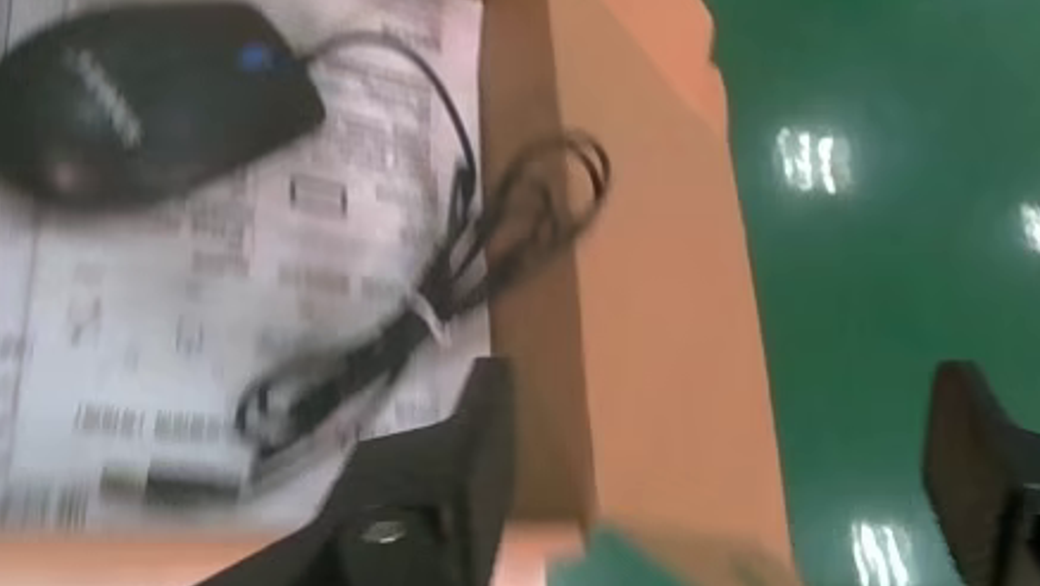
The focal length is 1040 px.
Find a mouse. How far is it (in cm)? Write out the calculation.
Position in the image: (153, 91)
Edge pixels: (109, 7), (172, 197)
Size in pixels = √((172 - 109)² + (197 - 7)²) = 200 px
Physical size ≈ 5.6 cm
Distance from the camera = focal length × physical size / size in pixels = 1040 × 5.6 / 200 = 29.1 cm
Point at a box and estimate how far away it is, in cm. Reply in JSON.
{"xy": [629, 329], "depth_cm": 35.8}
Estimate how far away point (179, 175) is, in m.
0.30
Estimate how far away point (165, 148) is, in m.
0.30
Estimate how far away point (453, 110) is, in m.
0.37
